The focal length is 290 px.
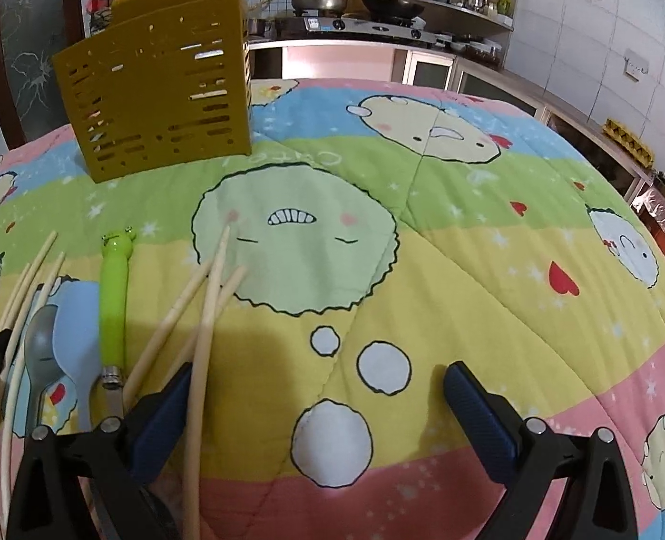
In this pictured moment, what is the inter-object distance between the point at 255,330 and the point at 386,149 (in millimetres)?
172

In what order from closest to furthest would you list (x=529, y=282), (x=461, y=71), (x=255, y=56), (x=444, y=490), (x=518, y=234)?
(x=444, y=490)
(x=529, y=282)
(x=518, y=234)
(x=255, y=56)
(x=461, y=71)

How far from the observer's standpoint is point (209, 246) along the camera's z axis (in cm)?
14.2

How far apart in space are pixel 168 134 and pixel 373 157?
0.16m

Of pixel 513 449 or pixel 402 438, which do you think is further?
pixel 402 438

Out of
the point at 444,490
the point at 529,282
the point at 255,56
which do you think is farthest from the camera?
the point at 255,56

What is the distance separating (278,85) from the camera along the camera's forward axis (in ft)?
0.98

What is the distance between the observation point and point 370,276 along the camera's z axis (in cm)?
13.9

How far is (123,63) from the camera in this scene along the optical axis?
12.6 cm

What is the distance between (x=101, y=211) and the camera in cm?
16.0

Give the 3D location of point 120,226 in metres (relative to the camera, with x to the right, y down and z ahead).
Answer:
(-0.135, -0.029, 0.150)

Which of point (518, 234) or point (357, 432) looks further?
point (518, 234)

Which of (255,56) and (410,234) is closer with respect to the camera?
(410,234)

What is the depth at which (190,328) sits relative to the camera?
0.376 feet

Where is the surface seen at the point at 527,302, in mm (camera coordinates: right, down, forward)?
(105, 16, 132)

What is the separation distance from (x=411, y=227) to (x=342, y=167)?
6.9cm

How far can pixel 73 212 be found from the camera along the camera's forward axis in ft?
0.52

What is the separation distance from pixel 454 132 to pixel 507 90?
120.0 centimetres

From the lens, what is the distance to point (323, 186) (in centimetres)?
17.9

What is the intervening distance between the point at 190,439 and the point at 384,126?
10.62 inches

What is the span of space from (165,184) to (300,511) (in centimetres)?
20.8

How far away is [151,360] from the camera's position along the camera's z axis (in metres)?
0.10

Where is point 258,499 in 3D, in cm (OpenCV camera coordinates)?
(-2.5, 7.8, 7.5)
